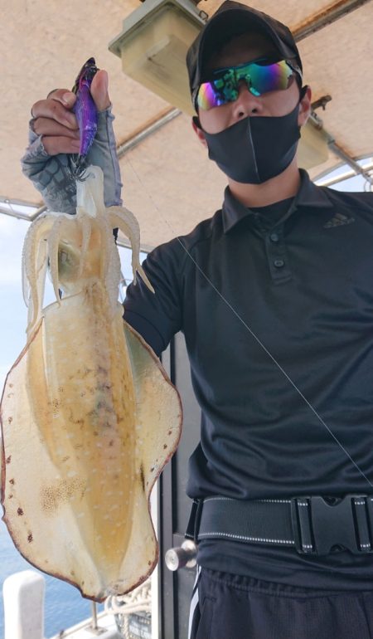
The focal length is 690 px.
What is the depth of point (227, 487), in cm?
80.0
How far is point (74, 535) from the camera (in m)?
0.67
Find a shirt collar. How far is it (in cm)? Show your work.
Position in the image: (299, 200)
Endpoints: (222, 213), (326, 192)
Apparent size = sqrt((326 - 222)**2 + (213 - 192)**2) = 106 px
True size ~ 13.9 cm
Depth = focal length * true size / apparent size = 690 * 13.9 / 106 = 90.5 cm
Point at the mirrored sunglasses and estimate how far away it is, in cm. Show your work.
Position in the image: (248, 75)
Endpoints: (195, 96), (298, 67)
Apparent size = sqrt((298 - 195)**2 + (96 - 67)**2) = 107 px
True size ~ 14.2 cm
Depth = focal length * true size / apparent size = 690 * 14.2 / 107 = 91.6 cm
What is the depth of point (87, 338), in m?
0.69
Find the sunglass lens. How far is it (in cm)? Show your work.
Position in the image: (269, 77)
Endpoints: (250, 82), (292, 71)
Apparent size = sqrt((292 - 250)**2 + (82 - 71)**2) = 43 px
True size ~ 5.6 cm
Depth = focal length * true size / apparent size = 690 * 5.6 / 43 = 89.9 cm
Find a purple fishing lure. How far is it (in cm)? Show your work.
Position in the image: (84, 114)
Endpoints: (79, 178), (89, 58)
Apparent size = sqrt((89 - 79)**2 + (178 - 58)**2) = 120 px
True size ~ 13.0 cm
Depth = focal length * true size / apparent size = 690 * 13.0 / 120 = 74.8 cm
